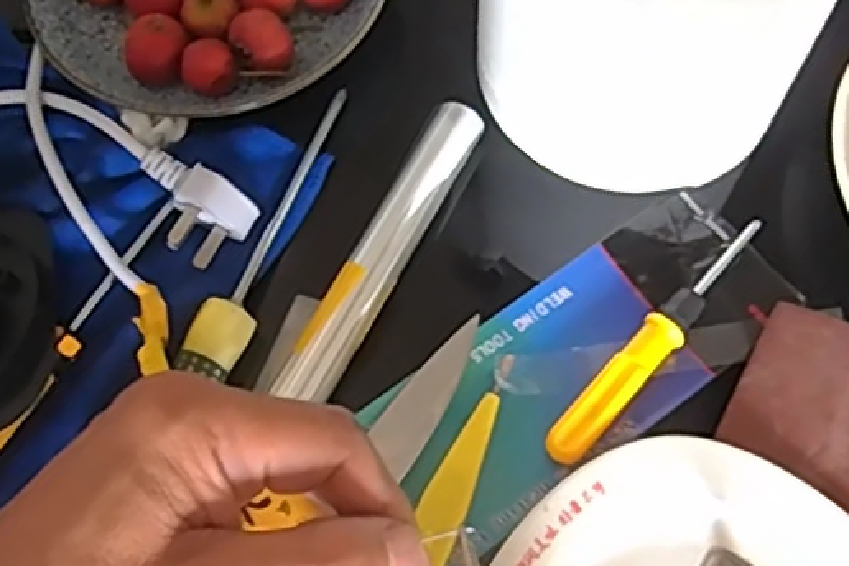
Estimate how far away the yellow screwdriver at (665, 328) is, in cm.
38.7
